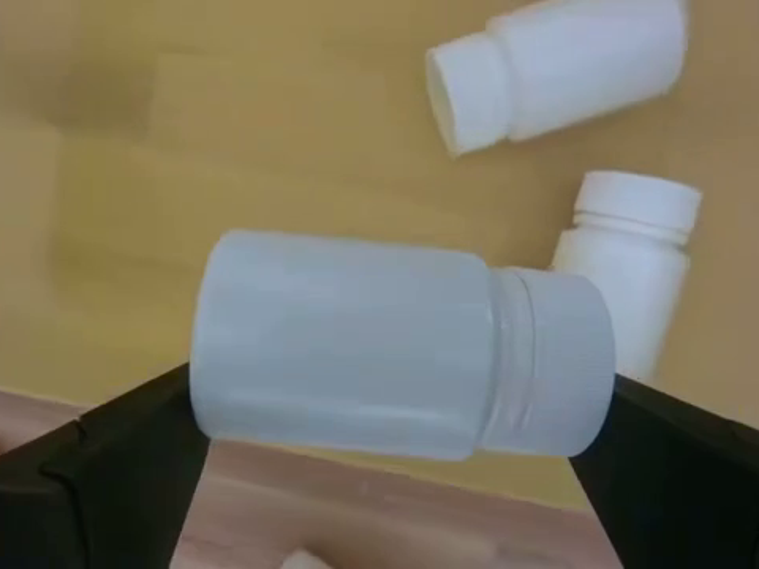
Operator: If a point cloud filter discards everything nearer than a cutoff distance, which of the bottle at <381, 348> or the cap at <468, 79> could survive while the other is cut?
Robot: the cap
Operator: If someone said the bottle at <381, 348> is farther from the camera than the cap at <468, 79>, would they be wrong or right?
Robot: wrong
